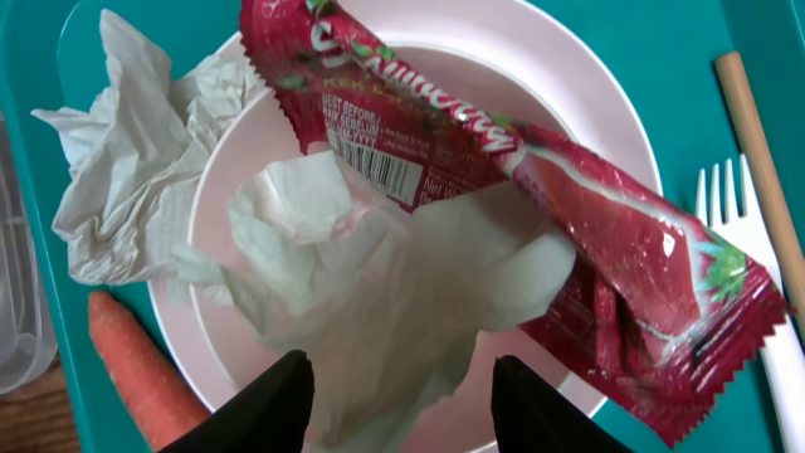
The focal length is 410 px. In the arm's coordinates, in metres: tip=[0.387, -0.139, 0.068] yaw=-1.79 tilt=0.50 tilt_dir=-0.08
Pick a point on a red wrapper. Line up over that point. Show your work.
Red wrapper: at (669, 306)
Going straight down, the gripper lands at: (413, 319)
Gap right in the image ≈ 0.057 m
Gap up in the image ≈ 0.018 m
Image right, in the arm's axes = (cos(yaw), sin(yaw)) = (cos(-1.79), sin(-1.79)) = (-0.217, -0.976)
Image up, in the arm's axes = (-sin(yaw), cos(yaw)) = (0.976, -0.217)
Move = gap right × image right + gap up × image up = 0.057 × (-0.217, -0.976) + 0.018 × (0.976, -0.217) = (0.005, -0.060) m
Goal = tip + move = (0.387, -0.139) + (0.005, -0.060) = (0.392, -0.199) m
Distance to move = √(0.005² + (-0.060)²) = 0.060 m
Lined up before moving (within 0.02 m)? 0.060 ≥ 0.02, so no
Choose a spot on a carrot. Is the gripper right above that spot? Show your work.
Carrot: at (164, 404)
Going straight down, the gripper lands at: (413, 319)
Gap right in the image ≈ -0.094 m
Gap up in the image ≈ -0.032 m
Image right, in the arm's axes = (cos(yaw), sin(yaw)) = (cos(-1.79), sin(-1.79)) = (-0.217, -0.976)
Image up, in the arm's axes = (-sin(yaw), cos(yaw)) = (0.976, -0.217)
Move = gap right × image right + gap up × image up = -0.094 × (-0.217, -0.976) + (-0.032) × (0.976, -0.217) = (-0.011, 0.099) m
Goal = tip + move = (0.387, -0.139) + (-0.011, 0.099) = (0.376, -0.040) m
Distance to move = √((-0.011)² + 0.099²) = 0.100 m
Lined up (within 0.02 m)? 0.100 ≥ 0.02, so no
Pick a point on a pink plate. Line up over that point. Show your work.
Pink plate: at (466, 38)
Going straight down, the gripper lands at: (413, 319)
Gap right in the image ≈ 0.020 m
Gap up in the image ≈ 0.107 m
Image right, in the arm's axes = (cos(yaw), sin(yaw)) = (cos(-1.79), sin(-1.79)) = (-0.217, -0.976)
Image up, in the arm's axes = (-sin(yaw), cos(yaw)) = (0.976, -0.217)
Move = gap right × image right + gap up × image up = 0.020 × (-0.217, -0.976) + 0.107 × (0.976, -0.217) = (0.100, -0.043) m
Goal = tip + move = (0.387, -0.139) + (0.100, -0.043) = (0.487, -0.182) m
Distance to move = √(0.100² + (-0.043)²) = 0.109 m
Lined up before moving (within 0.02 m)? 0.109 ≥ 0.02, so no
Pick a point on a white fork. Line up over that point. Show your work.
White fork: at (742, 230)
Going straight down, the gripper lands at: (413, 319)
Gap right in the image ≈ 0.123 m
Gap up in the image ≈ 0.036 m
Image right, in the arm's axes = (cos(yaw), sin(yaw)) = (cos(-1.79), sin(-1.79)) = (-0.217, -0.976)
Image up, in the arm's axes = (-sin(yaw), cos(yaw)) = (0.976, -0.217)
Move = gap right × image right + gap up × image up = 0.123 × (-0.217, -0.976) + 0.036 × (0.976, -0.217) = (0.008, -0.128) m
Goal = tip + move = (0.387, -0.139) + (0.008, -0.128) = (0.395, -0.267) m
Distance to move = √(0.008² + (-0.128)²) = 0.128 m
Lined up before moving (within 0.02 m)? 0.128 ≥ 0.02, so no
